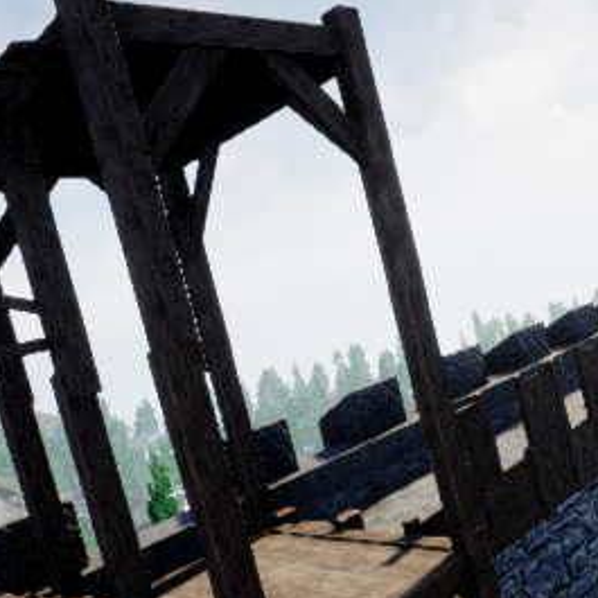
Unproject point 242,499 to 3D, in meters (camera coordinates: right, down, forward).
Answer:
(-0.88, 3.27, 11.54)

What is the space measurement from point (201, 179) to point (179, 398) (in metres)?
5.21

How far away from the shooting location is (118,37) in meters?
6.08

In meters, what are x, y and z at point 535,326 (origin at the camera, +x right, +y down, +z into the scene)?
(6.15, 0.74, 18.21)

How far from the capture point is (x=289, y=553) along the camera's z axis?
30.8ft

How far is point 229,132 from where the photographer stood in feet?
31.4

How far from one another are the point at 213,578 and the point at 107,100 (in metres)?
3.90

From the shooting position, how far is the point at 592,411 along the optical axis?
38.9 feet

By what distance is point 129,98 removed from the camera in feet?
19.6

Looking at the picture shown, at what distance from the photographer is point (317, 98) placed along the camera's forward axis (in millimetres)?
7460

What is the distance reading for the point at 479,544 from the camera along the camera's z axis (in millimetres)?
7712

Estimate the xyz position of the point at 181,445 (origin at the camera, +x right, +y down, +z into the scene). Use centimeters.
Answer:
(-92, 119, 578)

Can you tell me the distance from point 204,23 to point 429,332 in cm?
376

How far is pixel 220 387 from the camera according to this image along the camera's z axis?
1066cm

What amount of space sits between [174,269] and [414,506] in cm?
789

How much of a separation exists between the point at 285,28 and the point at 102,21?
198 centimetres

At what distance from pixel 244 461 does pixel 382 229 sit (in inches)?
180

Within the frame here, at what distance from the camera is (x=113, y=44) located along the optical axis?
19.7ft

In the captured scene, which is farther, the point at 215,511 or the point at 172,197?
the point at 172,197
